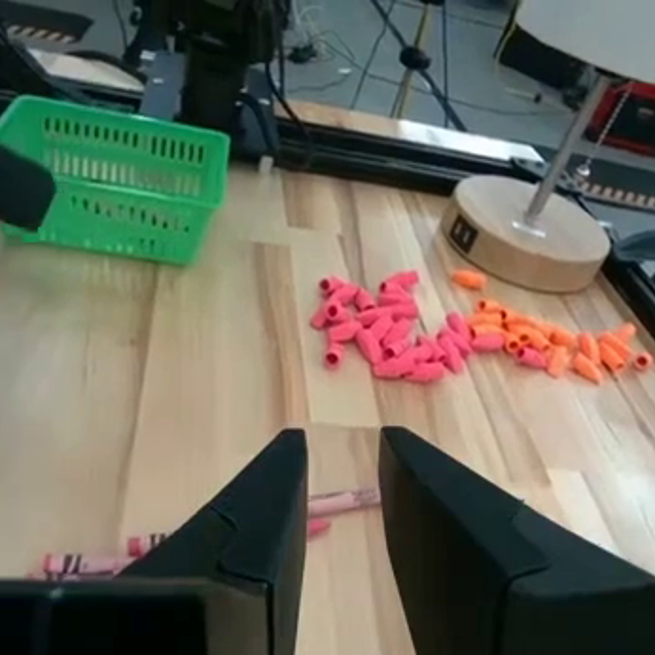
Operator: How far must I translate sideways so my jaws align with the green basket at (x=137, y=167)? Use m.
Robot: Roughly 0.132 m to the left.
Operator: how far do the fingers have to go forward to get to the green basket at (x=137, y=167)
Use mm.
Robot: 396 mm more.
